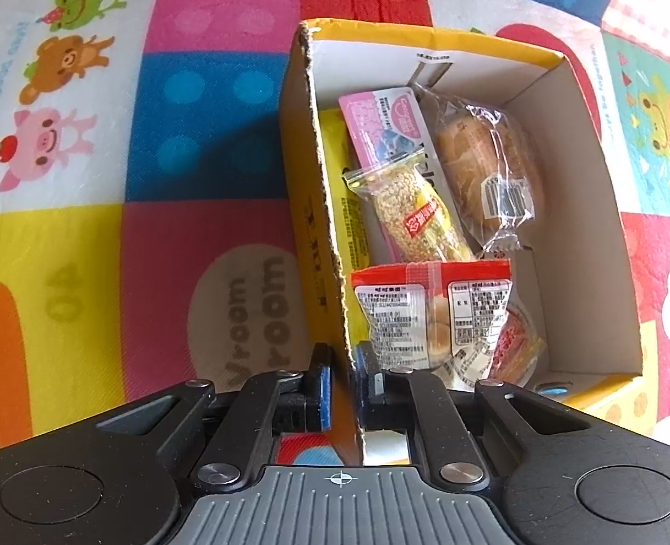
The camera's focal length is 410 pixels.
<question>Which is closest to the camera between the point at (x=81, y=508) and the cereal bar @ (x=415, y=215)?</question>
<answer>the point at (x=81, y=508)</answer>
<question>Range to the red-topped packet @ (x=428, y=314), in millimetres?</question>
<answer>164 millimetres</answer>
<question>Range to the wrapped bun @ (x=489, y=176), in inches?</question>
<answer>7.3 inches</answer>
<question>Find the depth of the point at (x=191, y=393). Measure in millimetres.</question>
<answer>87 millimetres</answer>
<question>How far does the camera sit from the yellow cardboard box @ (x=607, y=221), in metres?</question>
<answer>0.180 metres</answer>
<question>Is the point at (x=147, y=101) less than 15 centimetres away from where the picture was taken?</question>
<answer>nope</answer>
